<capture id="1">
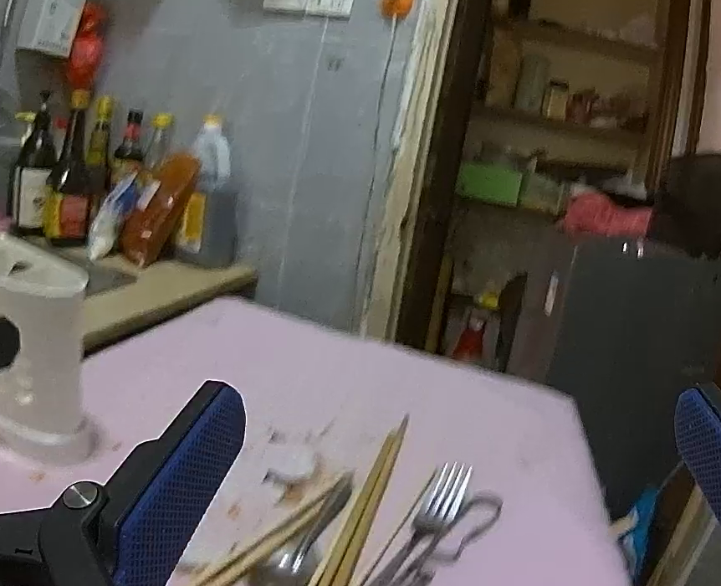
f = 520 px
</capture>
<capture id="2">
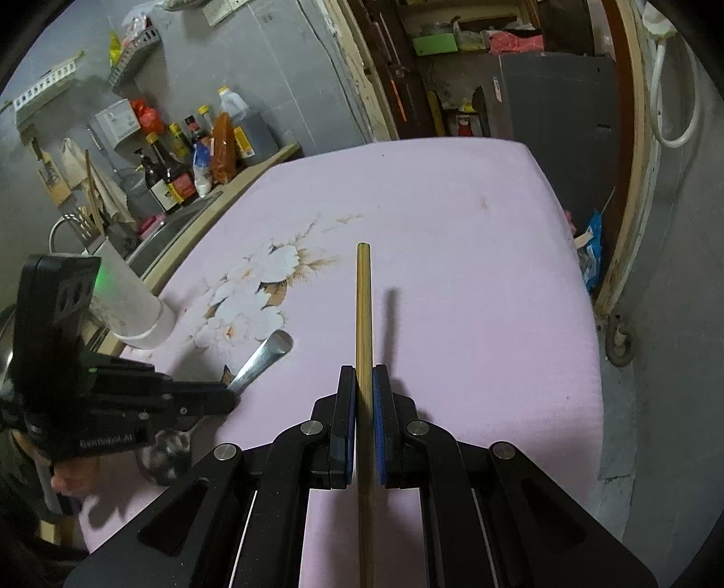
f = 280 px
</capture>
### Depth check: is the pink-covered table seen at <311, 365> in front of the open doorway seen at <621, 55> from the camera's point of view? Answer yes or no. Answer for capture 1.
Yes.

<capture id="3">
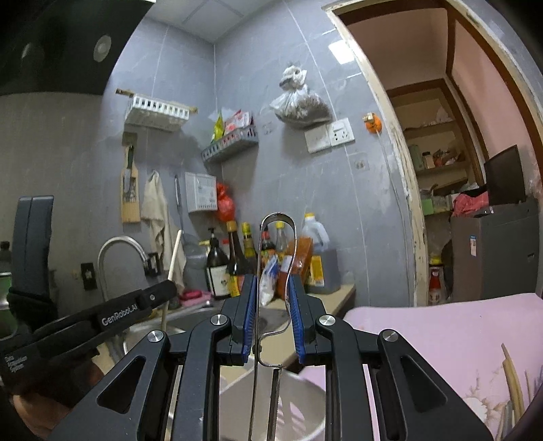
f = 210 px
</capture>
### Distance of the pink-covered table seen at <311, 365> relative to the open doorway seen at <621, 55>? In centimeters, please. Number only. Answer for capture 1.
198.8

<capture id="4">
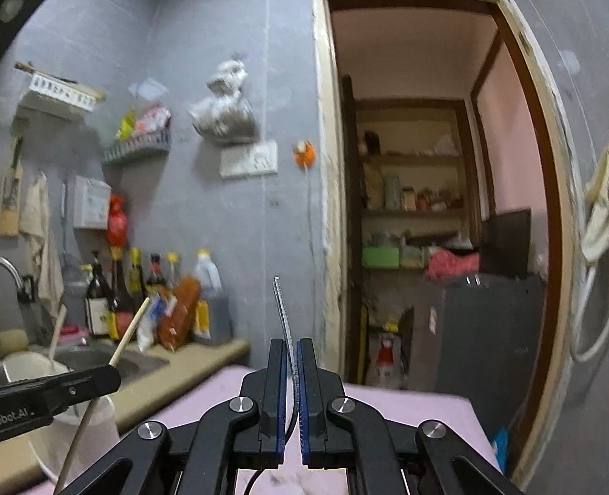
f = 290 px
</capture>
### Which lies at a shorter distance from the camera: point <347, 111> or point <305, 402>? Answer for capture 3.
point <305, 402>

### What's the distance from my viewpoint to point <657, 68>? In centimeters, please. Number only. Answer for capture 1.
169.6

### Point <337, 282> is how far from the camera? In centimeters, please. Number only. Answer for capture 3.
60.9

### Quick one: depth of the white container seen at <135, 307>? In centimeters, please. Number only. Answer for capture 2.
22.8

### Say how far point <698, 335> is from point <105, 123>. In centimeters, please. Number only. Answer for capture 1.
144.3

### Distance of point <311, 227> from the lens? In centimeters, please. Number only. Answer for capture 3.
63.7

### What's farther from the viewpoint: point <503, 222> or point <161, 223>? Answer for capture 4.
point <503, 222>

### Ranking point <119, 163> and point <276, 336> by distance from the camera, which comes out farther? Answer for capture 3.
point <119, 163>

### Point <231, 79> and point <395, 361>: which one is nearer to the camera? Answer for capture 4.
point <231, 79>

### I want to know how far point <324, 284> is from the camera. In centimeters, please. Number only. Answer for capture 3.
58.6

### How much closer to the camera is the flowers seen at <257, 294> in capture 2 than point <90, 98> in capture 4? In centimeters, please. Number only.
39.6

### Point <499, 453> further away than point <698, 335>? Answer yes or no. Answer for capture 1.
No.

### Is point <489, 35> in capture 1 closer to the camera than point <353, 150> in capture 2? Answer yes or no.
No.

